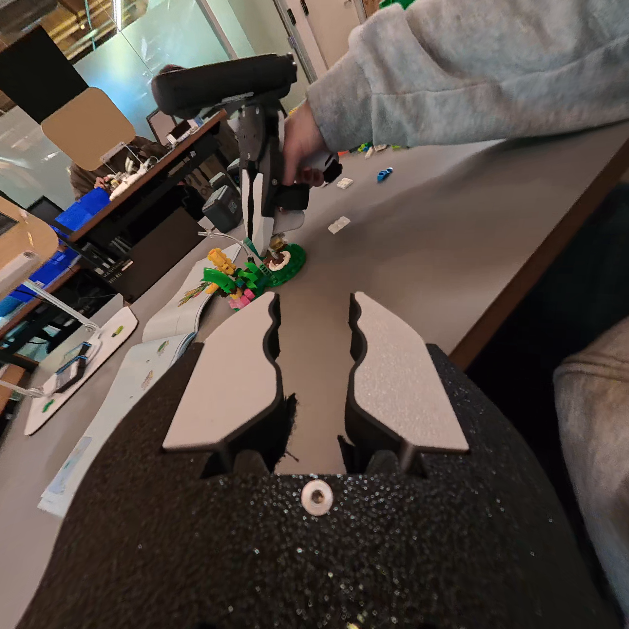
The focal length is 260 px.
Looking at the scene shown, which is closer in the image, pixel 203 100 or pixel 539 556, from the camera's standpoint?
pixel 539 556

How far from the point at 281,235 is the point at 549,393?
32.1cm

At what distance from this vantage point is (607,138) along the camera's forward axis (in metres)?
0.195

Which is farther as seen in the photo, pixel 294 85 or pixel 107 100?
pixel 294 85

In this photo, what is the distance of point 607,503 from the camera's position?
125 mm

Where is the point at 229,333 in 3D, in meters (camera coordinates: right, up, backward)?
(-0.031, -0.007, -0.097)

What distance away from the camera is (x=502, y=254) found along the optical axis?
180 millimetres

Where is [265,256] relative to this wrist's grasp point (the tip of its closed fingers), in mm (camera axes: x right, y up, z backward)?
(-62, 63, -187)

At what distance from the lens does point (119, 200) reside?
56.20 inches

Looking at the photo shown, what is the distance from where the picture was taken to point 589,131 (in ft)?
0.683

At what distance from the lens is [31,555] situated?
0.234 meters

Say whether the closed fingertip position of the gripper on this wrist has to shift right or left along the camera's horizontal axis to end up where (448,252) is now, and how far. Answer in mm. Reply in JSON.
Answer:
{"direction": "right", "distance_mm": 104}

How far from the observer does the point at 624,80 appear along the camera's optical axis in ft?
0.592

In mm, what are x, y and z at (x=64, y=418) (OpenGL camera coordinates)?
(-358, -149, -378)

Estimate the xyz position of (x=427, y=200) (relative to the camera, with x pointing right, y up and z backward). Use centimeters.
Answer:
(11.1, 11.2, -26.1)

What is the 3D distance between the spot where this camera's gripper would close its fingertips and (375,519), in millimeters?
108

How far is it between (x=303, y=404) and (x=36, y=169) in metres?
4.139

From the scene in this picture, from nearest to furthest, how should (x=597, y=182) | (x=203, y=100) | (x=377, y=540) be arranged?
(x=377, y=540)
(x=597, y=182)
(x=203, y=100)

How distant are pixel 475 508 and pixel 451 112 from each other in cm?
28.1

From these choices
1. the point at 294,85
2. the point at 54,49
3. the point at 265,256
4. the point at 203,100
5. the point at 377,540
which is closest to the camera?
the point at 377,540

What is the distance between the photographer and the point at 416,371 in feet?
0.269

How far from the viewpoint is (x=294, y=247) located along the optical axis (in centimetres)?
32.0

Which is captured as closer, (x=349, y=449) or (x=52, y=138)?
(x=349, y=449)

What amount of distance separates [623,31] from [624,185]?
17.2 cm

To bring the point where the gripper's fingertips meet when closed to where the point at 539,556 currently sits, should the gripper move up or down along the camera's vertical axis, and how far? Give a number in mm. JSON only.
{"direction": "down", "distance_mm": 51}

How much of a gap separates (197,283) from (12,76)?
1478 mm

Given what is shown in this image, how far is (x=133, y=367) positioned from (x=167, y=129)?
8.987 feet
